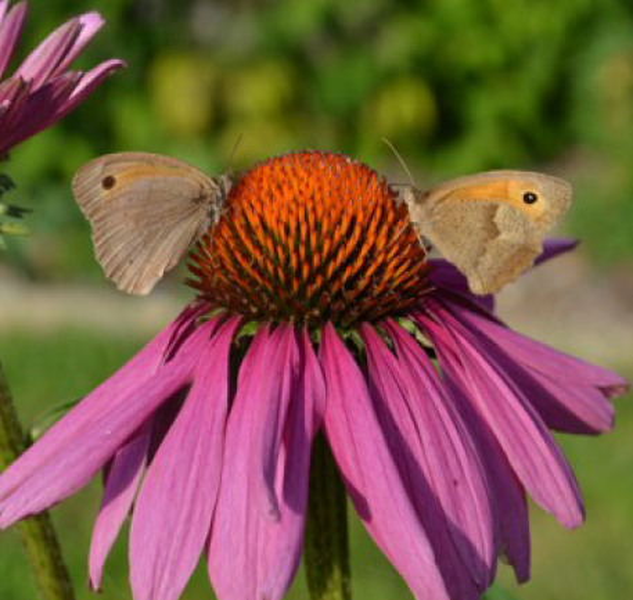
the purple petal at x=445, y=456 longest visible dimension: 0.04 m.
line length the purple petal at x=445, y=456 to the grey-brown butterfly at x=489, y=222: 0.04 m.
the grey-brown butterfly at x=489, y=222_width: 0.02 m.
